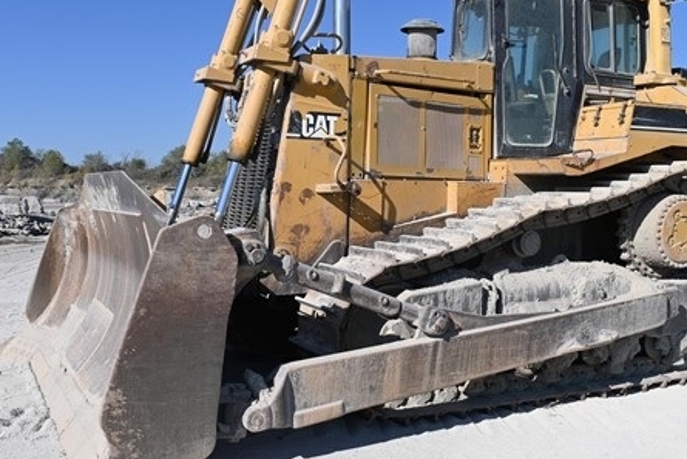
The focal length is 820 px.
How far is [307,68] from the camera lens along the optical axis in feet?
18.4

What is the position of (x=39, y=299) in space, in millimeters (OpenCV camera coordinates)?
(-2566, 586, 7041)

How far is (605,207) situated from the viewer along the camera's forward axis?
605 cm

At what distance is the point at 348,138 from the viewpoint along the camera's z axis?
18.9 feet

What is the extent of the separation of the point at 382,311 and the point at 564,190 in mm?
2291

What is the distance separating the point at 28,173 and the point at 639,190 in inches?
1634

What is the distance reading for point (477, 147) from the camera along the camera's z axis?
6.38m

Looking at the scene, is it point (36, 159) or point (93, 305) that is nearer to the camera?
point (93, 305)

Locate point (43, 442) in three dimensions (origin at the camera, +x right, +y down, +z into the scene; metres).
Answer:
(-1.78, 1.26, 4.95)

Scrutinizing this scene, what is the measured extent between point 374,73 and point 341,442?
101 inches

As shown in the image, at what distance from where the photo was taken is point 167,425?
13.7 feet

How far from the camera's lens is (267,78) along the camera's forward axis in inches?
212

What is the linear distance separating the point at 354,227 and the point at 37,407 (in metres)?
2.42

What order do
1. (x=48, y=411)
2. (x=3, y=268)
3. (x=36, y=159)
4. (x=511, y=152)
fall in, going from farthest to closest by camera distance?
(x=36, y=159) > (x=3, y=268) > (x=511, y=152) > (x=48, y=411)

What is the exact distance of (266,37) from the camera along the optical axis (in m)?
5.44

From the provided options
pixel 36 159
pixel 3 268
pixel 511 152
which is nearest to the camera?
pixel 511 152

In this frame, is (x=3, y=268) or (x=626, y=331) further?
(x=3, y=268)

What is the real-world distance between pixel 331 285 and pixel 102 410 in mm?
1385

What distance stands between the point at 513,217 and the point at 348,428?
178 centimetres

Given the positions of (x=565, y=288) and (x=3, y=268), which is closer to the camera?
(x=565, y=288)

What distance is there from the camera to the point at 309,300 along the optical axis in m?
5.59

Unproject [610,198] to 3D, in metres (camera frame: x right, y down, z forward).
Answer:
(1.94, -0.22, 5.88)

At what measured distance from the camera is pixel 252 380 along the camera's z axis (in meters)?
4.62
